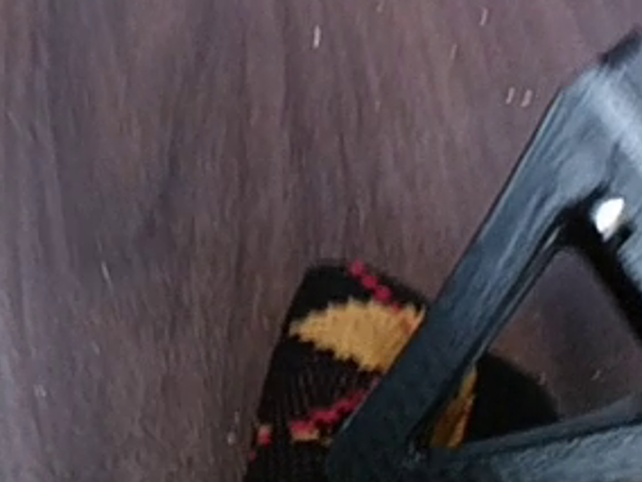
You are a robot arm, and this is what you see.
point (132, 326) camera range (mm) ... 150
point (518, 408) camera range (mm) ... 159
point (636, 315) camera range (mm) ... 117
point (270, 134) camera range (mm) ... 178
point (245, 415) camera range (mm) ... 152
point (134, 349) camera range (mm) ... 149
